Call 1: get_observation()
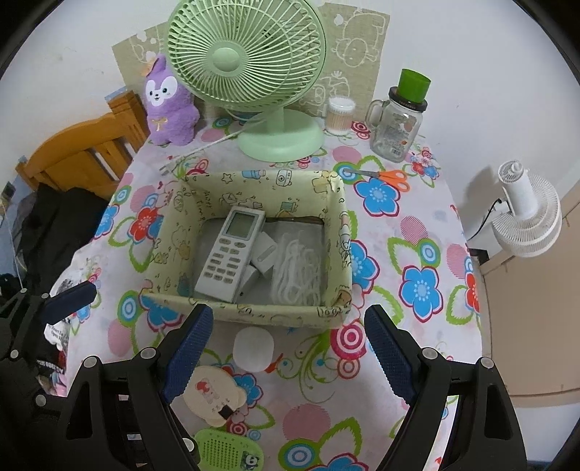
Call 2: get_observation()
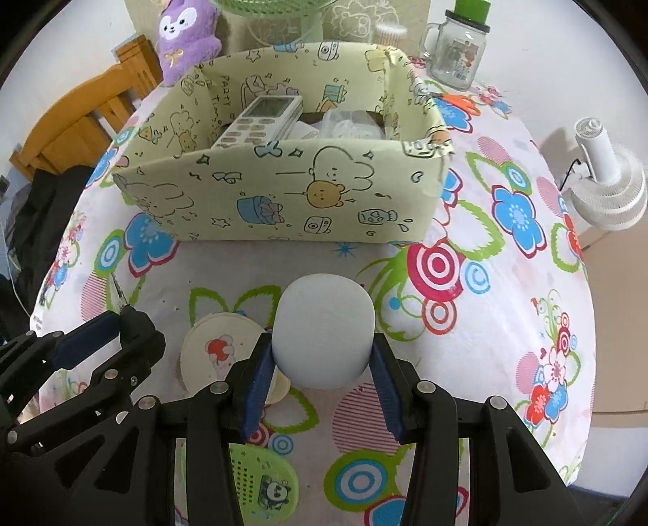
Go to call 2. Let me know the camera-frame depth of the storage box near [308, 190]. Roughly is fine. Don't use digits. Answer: one hundred twenty-three millimetres
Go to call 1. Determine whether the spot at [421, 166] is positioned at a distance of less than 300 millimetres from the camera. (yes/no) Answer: no
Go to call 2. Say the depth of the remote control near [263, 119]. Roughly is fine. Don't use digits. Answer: one hundred sixty-three millimetres
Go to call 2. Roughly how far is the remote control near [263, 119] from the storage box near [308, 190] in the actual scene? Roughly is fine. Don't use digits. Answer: ninety-six millimetres
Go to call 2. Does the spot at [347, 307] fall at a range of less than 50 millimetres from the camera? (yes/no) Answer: no
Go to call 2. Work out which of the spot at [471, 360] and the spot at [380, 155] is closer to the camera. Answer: the spot at [380, 155]
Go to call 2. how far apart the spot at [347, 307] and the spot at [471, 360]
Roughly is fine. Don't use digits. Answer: one hundred twenty millimetres
